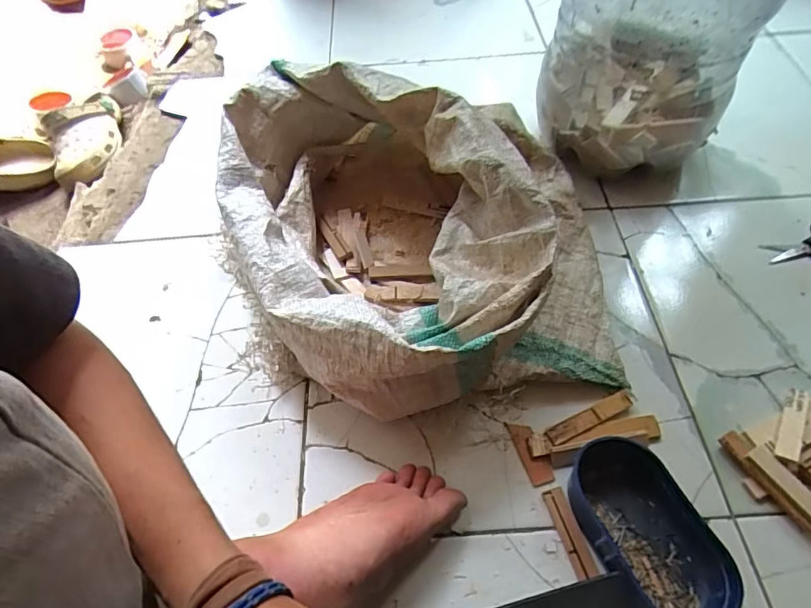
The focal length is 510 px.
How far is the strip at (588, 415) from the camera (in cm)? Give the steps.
Opposite edges: (548, 440), (630, 396)
True size ≈ 9.4 cm
Size in pixels = √((630 − 548)² + (440 − 396)²) = 93 px
Distance = focal length × true size / size in pixels = 510 × 9.4 / 93 = 51.5 cm
